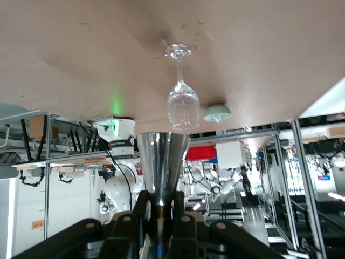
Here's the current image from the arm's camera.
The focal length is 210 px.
Question: Let me know the depth of the shiny metal cone-shaped cup @ column 162, row 162.
Answer: 13.6 centimeters

Question: how much further is the spot at column 328, row 76 than the spot at column 109, row 20 from the cam
Answer: 36.4 centimeters

Question: I'd like the distance from the camera to the spot at column 168, row 72.
Answer: 62.9 centimeters

Question: Less than 27 centimeters between the lens and the spot at column 37, row 34? True or false?
Answer: false

Question: Checking: how far is the spot at column 259, row 117 from my camera right now?
Answer: 132.1 centimeters

